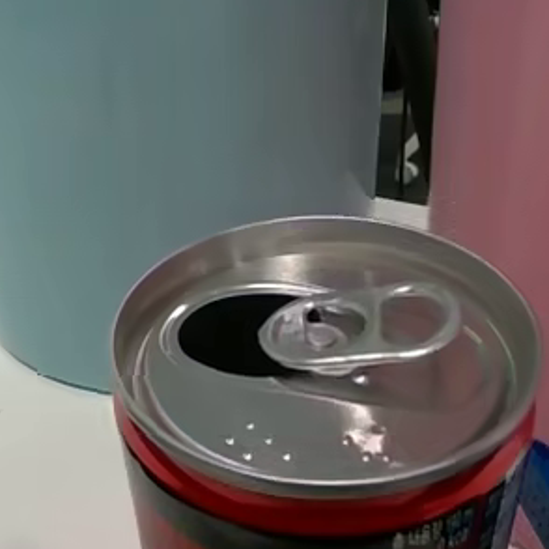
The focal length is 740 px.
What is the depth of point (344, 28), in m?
0.195
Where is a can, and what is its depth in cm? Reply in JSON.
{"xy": [325, 477], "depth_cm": 7.0}
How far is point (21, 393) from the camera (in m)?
0.237
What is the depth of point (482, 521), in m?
0.078
